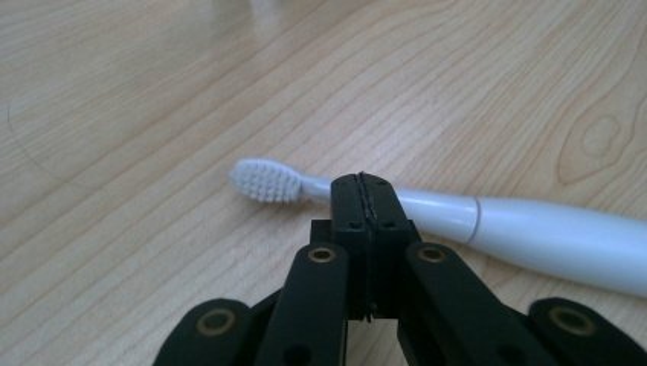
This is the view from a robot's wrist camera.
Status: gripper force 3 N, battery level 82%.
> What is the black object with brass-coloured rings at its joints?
It is a robotic gripper.
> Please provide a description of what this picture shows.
The picture shows a white electric toothbrush lying on a light wood-grain surface, with a closed black gripper in the foreground.
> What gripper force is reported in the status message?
3 N
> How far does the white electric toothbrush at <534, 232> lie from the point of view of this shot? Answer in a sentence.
From where the picture was taken, the white electric toothbrush at <534, 232> is about 11.0 cm away.
